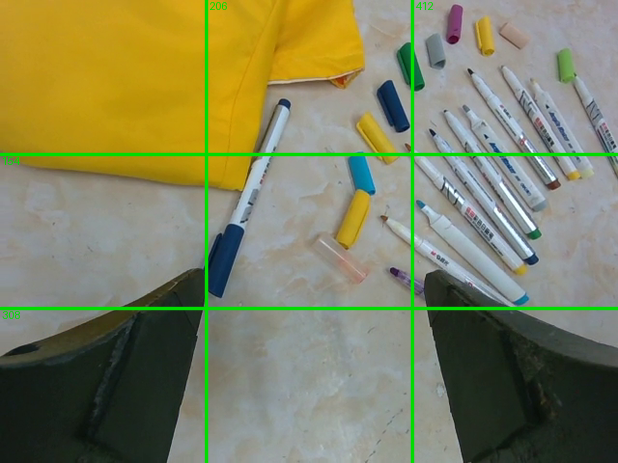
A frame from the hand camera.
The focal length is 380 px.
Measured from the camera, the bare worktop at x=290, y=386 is 211 millimeters away.
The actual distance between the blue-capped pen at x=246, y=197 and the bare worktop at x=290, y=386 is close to 111 millimeters.
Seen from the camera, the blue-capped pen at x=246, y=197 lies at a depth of 225 millimeters.
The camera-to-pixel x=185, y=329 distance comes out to 127 millimeters.
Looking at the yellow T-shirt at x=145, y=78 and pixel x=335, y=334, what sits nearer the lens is the yellow T-shirt at x=145, y=78.
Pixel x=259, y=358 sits 210 millimeters from the camera.
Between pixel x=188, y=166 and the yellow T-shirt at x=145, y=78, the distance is 50 millimeters.
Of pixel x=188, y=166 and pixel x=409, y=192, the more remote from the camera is pixel x=409, y=192.
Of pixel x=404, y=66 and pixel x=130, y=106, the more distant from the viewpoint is pixel x=404, y=66.
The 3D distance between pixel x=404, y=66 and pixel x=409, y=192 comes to 116 millimeters.
